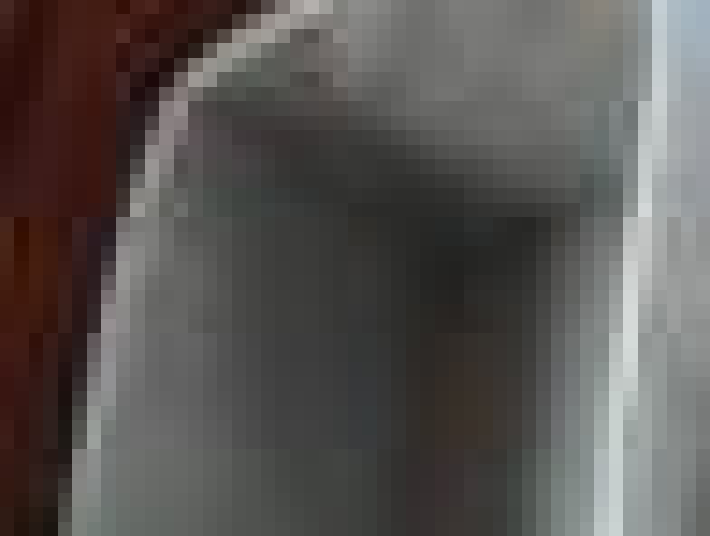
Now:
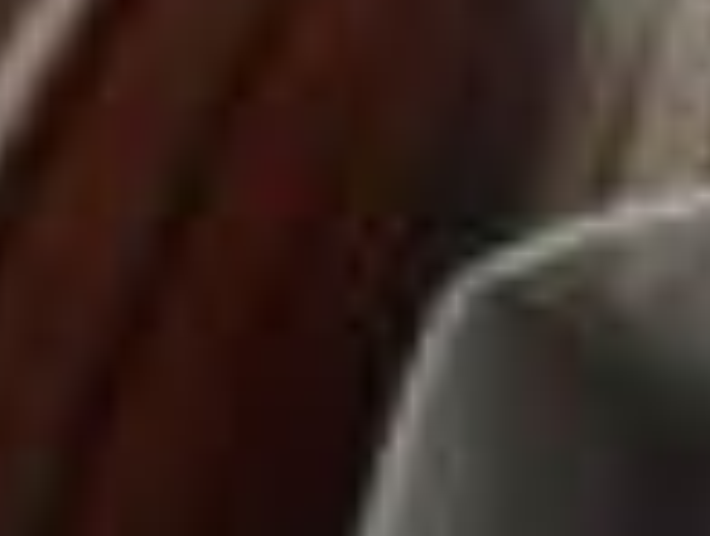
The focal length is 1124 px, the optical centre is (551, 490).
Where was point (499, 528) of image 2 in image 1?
[248, 341]
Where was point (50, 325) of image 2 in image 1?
out of view
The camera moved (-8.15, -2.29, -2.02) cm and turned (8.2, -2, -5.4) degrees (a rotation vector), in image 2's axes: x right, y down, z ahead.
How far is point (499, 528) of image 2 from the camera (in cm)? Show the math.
Same point in image 1: (248, 341)
Lens distortion: too large to triangulate
Depth by eye ≈ 47.1 cm
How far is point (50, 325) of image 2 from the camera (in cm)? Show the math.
Same point in image 1: out of view, so can't triangulate
Depth by eye ≈ 111.5 cm
